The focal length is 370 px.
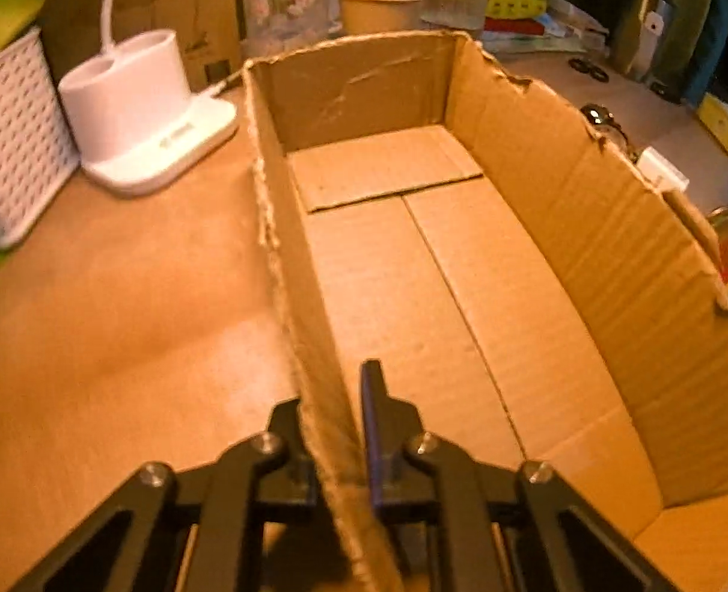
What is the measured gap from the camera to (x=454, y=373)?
0.139 m

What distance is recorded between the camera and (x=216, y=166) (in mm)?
203

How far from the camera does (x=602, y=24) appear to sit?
1.290 ft

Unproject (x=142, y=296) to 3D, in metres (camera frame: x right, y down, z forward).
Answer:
(-0.103, 0.001, 0.150)

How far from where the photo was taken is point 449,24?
0.241 metres

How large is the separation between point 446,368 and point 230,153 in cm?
17.9

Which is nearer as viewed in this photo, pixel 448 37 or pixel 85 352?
pixel 85 352

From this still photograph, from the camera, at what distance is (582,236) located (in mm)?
142

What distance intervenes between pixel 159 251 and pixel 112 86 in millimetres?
113

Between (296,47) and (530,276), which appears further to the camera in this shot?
(296,47)

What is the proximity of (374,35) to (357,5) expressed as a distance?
0.080m

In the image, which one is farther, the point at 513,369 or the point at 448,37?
the point at 448,37

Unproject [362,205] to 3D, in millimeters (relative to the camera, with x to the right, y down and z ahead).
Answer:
(0, -46, 184)

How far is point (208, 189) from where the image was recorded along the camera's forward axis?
191 mm

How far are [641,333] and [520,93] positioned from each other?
0.122 metres

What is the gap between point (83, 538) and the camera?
42 millimetres

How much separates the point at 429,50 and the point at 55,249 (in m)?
0.248

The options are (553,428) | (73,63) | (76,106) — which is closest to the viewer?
(553,428)

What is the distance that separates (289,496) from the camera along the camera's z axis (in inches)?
2.60

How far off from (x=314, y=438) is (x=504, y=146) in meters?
0.173

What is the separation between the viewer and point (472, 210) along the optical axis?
7.25 inches

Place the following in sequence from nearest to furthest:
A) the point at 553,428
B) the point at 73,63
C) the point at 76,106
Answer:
the point at 553,428
the point at 76,106
the point at 73,63

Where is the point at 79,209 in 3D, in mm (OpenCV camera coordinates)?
(-179, -54, 179)
